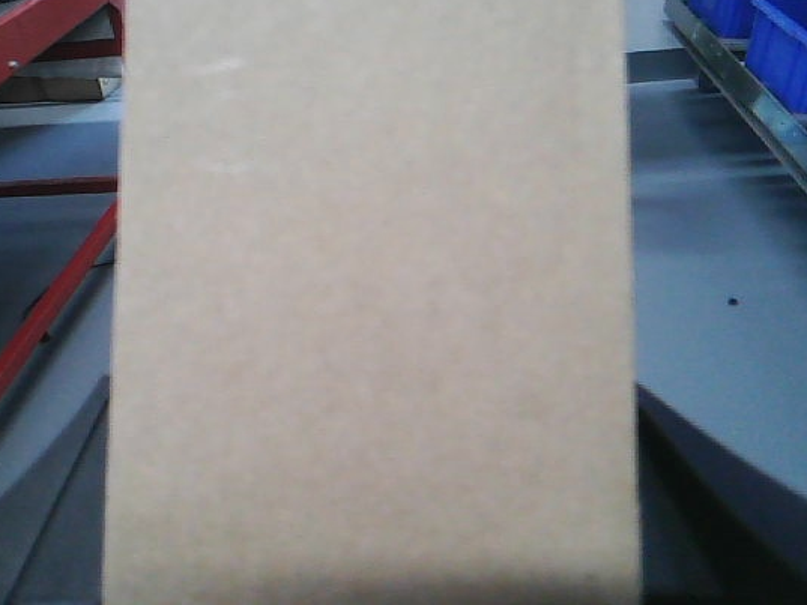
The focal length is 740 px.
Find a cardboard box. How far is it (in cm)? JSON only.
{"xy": [373, 230], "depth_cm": 7.0}
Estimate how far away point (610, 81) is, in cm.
7.4
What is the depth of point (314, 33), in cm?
7.2
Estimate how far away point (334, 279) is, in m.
0.07
